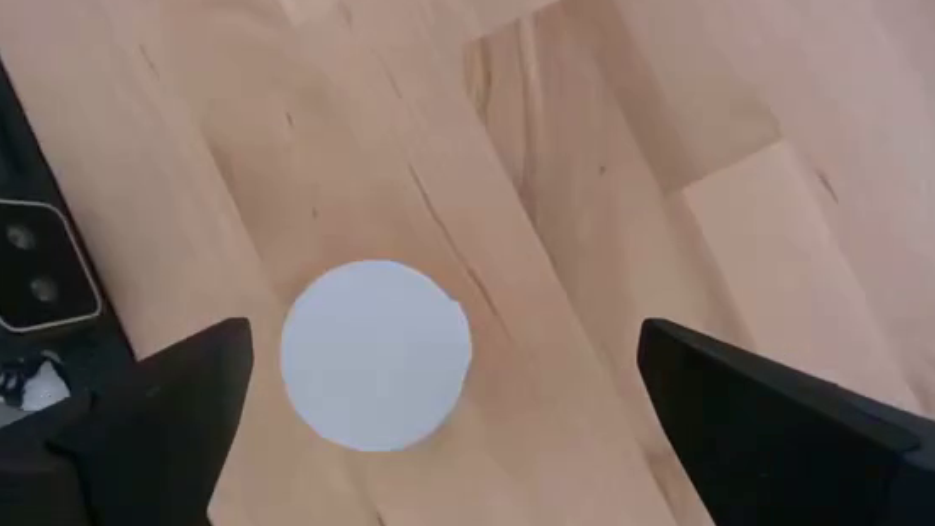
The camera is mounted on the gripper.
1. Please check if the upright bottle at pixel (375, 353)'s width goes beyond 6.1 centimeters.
No
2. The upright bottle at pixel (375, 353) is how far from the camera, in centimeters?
Roughly 12.9 centimeters.
